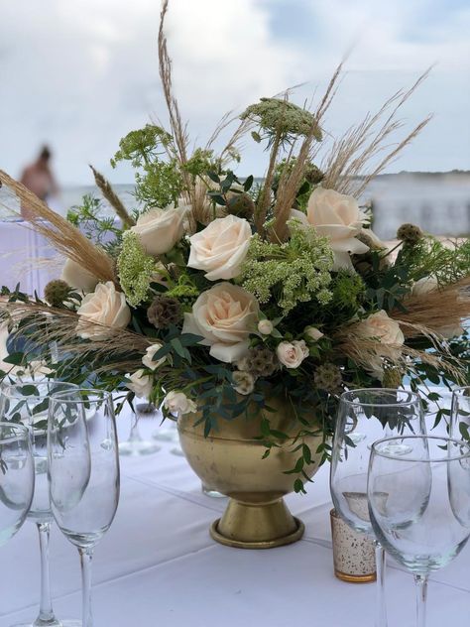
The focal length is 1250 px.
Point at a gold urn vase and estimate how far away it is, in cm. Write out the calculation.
Pixel: (249, 476)
Edge pixels: (227, 421), (275, 546)
Span in the image = sqrt((275 - 227)^2 + (546 - 421)^2) = 134 px
True span: about 14.9 cm
Depth = focal length * true span / span in the image = 1250 * 14.9 / 134 = 139.0 cm
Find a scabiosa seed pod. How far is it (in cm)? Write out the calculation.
Pixel: (259, 362)
Edge pixels: (237, 363), (278, 361)
Span in the image = sqrt((278 - 237)^2 + (363 - 361)^2) = 41 px
True span: about 4.2 cm
Depth = focal length * true span / span in the image = 1250 * 4.2 / 41 = 128.0 cm
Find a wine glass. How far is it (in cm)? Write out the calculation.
Pixel: (83, 472)
Edge pixels: (81, 389), (87, 625)
Span in the image = sqrt((87 - 81)^2 + (625 - 389)^2) = 236 px
True span: about 21.5 cm
Depth = focal length * true span / span in the image = 1250 * 21.5 / 236 = 113.9 cm
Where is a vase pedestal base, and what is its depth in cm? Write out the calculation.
Pixel: (257, 525)
Edge pixels: (210, 527), (303, 525)
Span in the image = sqrt((303 - 210)^2 + (527 - 525)^2) = 93 px
True span: about 10.6 cm
Depth = focal length * true span / span in the image = 1250 * 10.6 / 93 = 142.5 cm
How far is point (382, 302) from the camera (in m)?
1.359
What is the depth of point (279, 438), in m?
1.348
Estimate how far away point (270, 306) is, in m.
1.338
